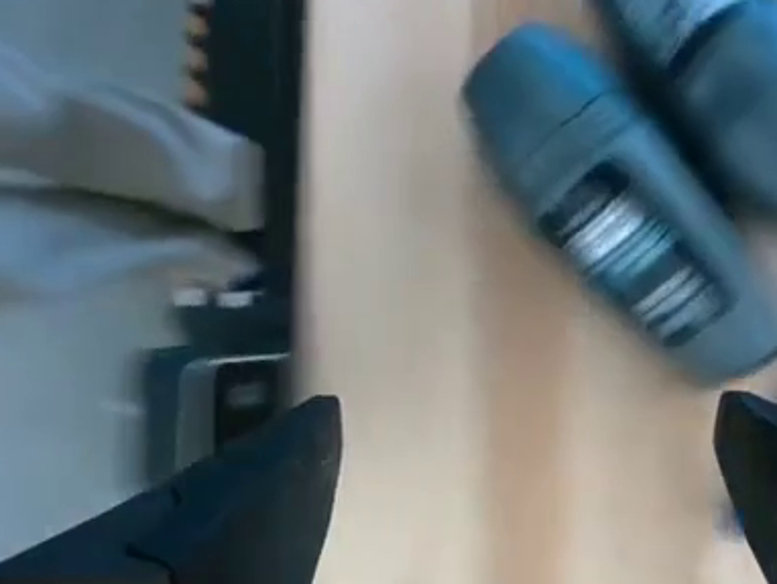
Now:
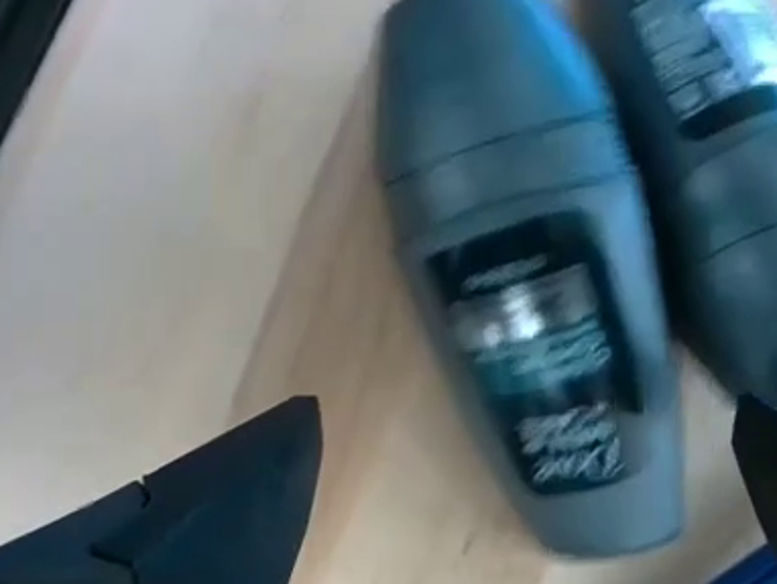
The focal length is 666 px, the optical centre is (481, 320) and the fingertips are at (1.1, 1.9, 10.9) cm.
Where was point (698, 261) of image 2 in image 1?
[715, 147]
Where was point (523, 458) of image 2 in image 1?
[647, 327]
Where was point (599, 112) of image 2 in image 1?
[603, 92]
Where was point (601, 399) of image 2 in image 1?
[680, 268]
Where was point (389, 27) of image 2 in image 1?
[470, 97]
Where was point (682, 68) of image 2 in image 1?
[657, 26]
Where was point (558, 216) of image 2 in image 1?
[601, 165]
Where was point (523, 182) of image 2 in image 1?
[572, 154]
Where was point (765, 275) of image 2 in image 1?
[763, 133]
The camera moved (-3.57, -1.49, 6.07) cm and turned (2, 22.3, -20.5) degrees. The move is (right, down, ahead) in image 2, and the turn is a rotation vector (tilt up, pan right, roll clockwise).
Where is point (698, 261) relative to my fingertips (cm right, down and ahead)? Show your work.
Same point in image 1: (715, 147)
Lens distortion: small
With the camera's turn undone = (715, 147) rotated by (-2, -22.3, 20.5) degrees = (489, 224)
Shift in x = 489 - 698 = -209 px
Pixels from centre = 489 - 481 = 8 px
Depth = (focal length * move right - pixels from centre * move ahead) / shift = (666 * (-3.57) - 8 * 6.07) / (-209) = (-2377.62 - 48.56) / (-209) = -2426.18 / (-209) = 11.6 cm
Right of the camera = (x - centre x) * depth / focal length = (698 - 481) * 11.6 / 666 = 3.8 cm
Down from the camera = (y - centre y) * depth / focal length = (261 - 320) * 11.6 / 666 = -1.0 cm
From the fingertips = (right, down, depth) - fingertips = (3.8, -1.0, 11.6) - (1.1, 1.9, 10.9) = (2.7, -2.9, 0.7) cm
Would closing now pinch that exact spot? no
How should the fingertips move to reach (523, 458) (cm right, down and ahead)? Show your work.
Same point in image 1: (647, 327)
Lens distortion: small
With the camera's turn undone = (647, 327) rotated by (-2, -22.3, 20.5) degrees = (372, 361)
Shift in x = 372 - 523 = -151 px
Pixels from centre = 372 - 481 = -109 px
Depth = (focal length * move right - pixels from centre * move ahead) / shift = (666 * (-3.57) - (-109) * 6.07) / (-151) = (-2377.62 - (-661.63)) / (-151) = -1715.99 / (-151) = 11.4 cm
Right of the camera = (x - centre x) * depth / focal length = (523 - 481) * 11.4 / 666 = 0.7 cm
Down from the camera = (y - centre y) * depth / focal length = (458 - 320) * 11.4 / 666 = 2.4 cm
From the fingertips = (right, down, depth) - fingertips = (0.7, 2.4, 11.4) - (1.1, 1.9, 10.9) = (-0.4, 0.5, 0.5) cm
Would closing now pinch that exact spot? yes
